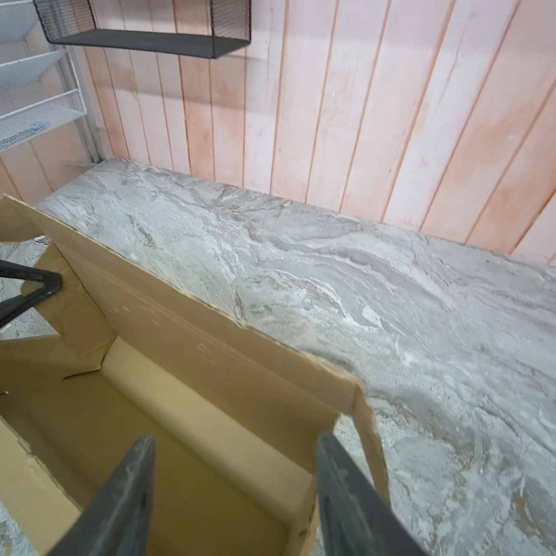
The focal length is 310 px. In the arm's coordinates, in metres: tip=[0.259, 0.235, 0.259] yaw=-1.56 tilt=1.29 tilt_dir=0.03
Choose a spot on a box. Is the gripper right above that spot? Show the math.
Box: pixel (149, 365)
Spot straight below the gripper: below the picture
Offset right in the picture ≈ -0.108 m
Offset up in the picture ≈ 0.166 m
Picture right, in the arm's axes = (cos(yaw), sin(yaw)) = (cos(-1.56), sin(-1.56)) = (0.011, -1.000)
Picture up, in the arm's axes = (-sin(yaw), cos(yaw)) = (1.000, 0.011)
Move = offset right × picture right + offset up × picture up = -0.108 × (0.011, -1.000) + 0.166 × (1.000, 0.011) = (0.165, 0.110) m
New position = tip + move = (0.259, 0.235) + (0.165, 0.110) = (0.424, 0.345) m
Length of the move = √(0.165² + 0.110²) = 0.198 m
Lined up (within 0.02 m)? 0.198 ≥ 0.02, so no
